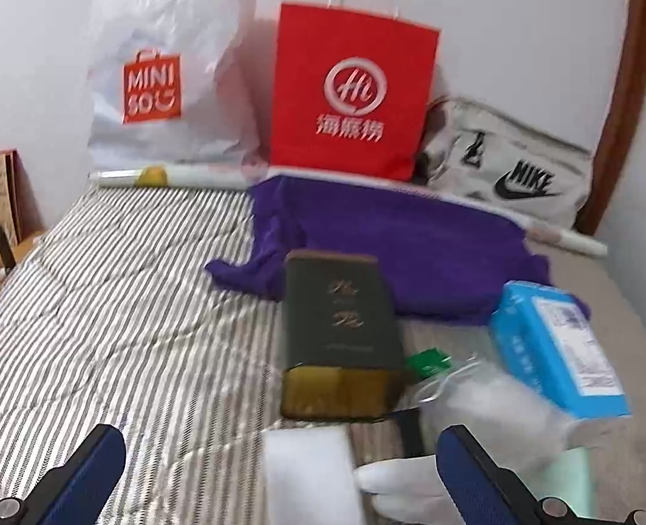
distance camera pixel (71, 275)
(in cm)
Answer:
32.5 cm
Pixel (360, 115) — depth in cm?
Answer:
52.4 cm
Between pixel (478, 293) and pixel (379, 355), what's closest to the camera?
Answer:
pixel (379, 355)
